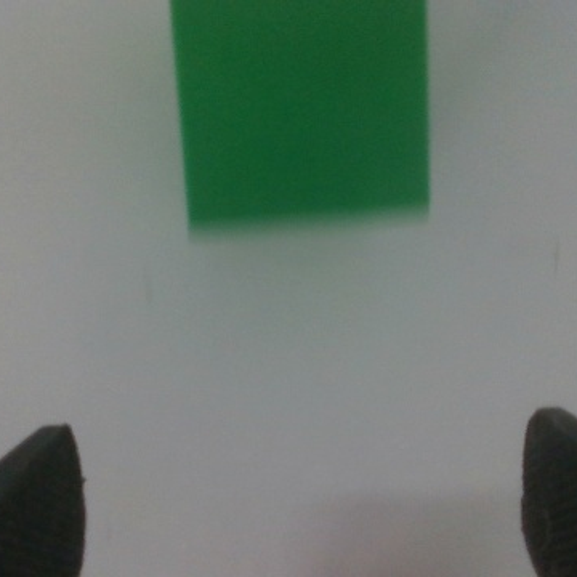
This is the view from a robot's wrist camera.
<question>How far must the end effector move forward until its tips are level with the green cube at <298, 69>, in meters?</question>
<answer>It's 0.059m.</answer>
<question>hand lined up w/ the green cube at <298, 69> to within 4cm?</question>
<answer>Nope.</answer>
